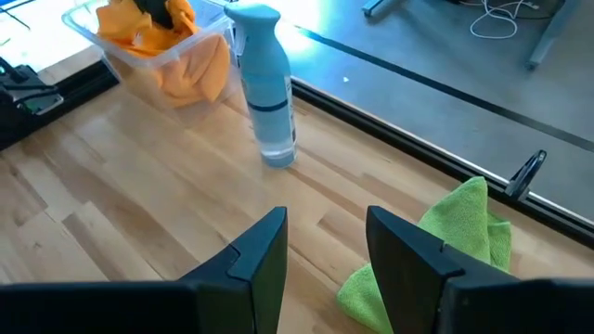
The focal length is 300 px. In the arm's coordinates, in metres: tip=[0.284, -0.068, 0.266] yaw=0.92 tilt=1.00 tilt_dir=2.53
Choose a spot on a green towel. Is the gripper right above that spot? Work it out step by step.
Green towel: pixel (458, 221)
Spot straight below the gripper: below the picture
Offset right in the picture ≈ 0.163 m
Offset up in the picture ≈ 0.118 m
Picture right, in the arm's axes = (cos(yaw), sin(yaw)) = (cos(0.92), sin(0.92)) = (0.606, 0.796)
Picture up, in the arm's axes = (-sin(yaw), cos(yaw)) = (-0.796, 0.606)
Move = offset right · picture right + offset up · picture up = 0.163 · (0.606, 0.796) + 0.118 · (-0.796, 0.606) = (0.005, 0.201) m
Goal = tip + move = (0.284, -0.068) + (0.005, 0.201) = (0.289, 0.133) m
Distance to move = √(0.005² + 0.201²) = 0.201 m
Lined up (within 0.02 m)? 0.201 ≥ 0.02, so no
